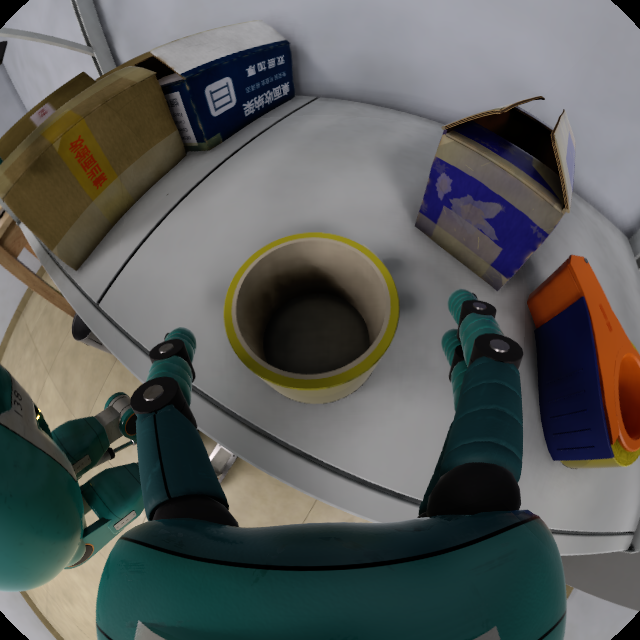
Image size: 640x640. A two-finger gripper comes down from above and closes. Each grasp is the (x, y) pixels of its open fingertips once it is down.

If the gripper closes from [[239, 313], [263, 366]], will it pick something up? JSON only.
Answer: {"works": false, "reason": "too_narrow"}

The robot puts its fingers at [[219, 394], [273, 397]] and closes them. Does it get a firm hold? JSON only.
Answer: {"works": false, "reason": "finger_hits_object"}

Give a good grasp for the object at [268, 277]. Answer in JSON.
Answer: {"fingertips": [[224, 337], [273, 329]]}

